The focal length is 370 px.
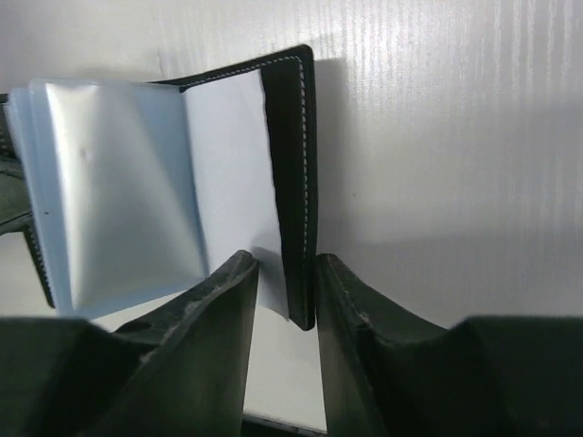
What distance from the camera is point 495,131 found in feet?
0.429

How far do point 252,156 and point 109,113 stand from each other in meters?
0.055

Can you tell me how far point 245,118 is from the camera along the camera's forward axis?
13.5cm

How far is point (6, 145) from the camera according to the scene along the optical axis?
0.532ft

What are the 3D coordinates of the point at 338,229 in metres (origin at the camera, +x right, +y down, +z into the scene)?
(0.020, 0.005, 0.163)

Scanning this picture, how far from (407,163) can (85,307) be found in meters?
0.140

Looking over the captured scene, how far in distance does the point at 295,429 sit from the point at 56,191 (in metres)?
0.168

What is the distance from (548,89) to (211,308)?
0.127 meters

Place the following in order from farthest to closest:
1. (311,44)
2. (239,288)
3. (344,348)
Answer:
(311,44) → (239,288) → (344,348)

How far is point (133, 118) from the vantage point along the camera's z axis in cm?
14.1

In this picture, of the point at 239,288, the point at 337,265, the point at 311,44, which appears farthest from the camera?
the point at 311,44

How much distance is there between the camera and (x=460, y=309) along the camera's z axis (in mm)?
152

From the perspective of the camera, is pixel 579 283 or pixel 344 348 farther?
pixel 579 283

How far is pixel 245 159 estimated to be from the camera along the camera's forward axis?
0.140 m

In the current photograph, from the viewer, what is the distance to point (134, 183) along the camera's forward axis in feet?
0.478

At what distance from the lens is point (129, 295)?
0.509 feet

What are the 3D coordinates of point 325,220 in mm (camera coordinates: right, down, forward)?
(15, 1, 164)

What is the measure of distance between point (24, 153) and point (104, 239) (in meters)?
0.042

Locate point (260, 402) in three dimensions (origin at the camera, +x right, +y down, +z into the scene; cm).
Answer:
(-1.7, 10.2, 20.7)

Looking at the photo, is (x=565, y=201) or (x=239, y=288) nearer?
(x=239, y=288)

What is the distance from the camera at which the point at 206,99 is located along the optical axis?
0.474ft

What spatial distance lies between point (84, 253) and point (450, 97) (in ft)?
0.486
